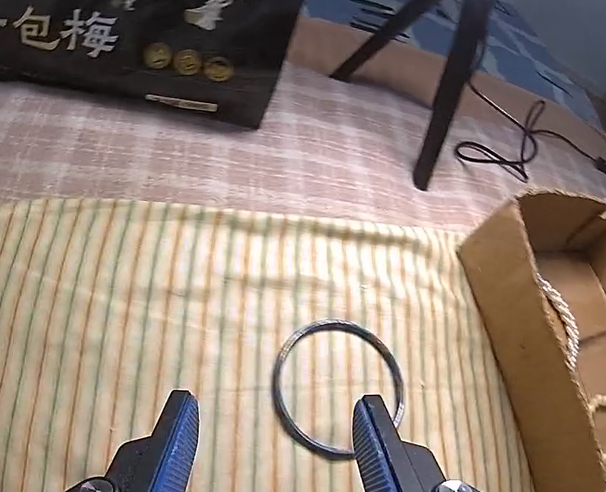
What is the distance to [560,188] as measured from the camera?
40.8 centimetres

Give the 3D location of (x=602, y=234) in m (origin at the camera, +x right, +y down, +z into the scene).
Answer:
(0.257, -0.016, 0.329)

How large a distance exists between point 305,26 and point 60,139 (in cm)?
27.1

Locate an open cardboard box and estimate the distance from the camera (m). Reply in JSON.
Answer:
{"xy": [514, 296], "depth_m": 0.237}

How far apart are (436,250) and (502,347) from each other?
0.075 m

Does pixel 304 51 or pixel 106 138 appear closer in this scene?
pixel 106 138

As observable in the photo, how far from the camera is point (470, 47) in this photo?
0.281 m

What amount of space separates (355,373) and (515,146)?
31.7 centimetres

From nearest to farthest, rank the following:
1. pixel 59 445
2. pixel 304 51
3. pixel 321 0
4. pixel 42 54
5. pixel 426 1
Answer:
pixel 59 445 → pixel 42 54 → pixel 426 1 → pixel 304 51 → pixel 321 0

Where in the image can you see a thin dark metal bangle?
[337, 388]

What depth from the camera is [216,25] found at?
0.245m

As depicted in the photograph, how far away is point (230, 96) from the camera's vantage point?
277 mm

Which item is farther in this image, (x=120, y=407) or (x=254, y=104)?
(x=254, y=104)

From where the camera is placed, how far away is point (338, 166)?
0.308 m

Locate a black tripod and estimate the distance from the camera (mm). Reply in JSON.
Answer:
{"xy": [448, 68], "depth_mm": 294}

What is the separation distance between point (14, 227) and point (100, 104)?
0.111m

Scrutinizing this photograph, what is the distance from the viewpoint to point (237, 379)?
0.669 feet

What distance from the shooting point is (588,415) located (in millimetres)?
179

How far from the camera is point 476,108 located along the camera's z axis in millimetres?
433

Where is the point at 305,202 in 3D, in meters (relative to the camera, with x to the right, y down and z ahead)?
(0.001, -0.027, 0.280)
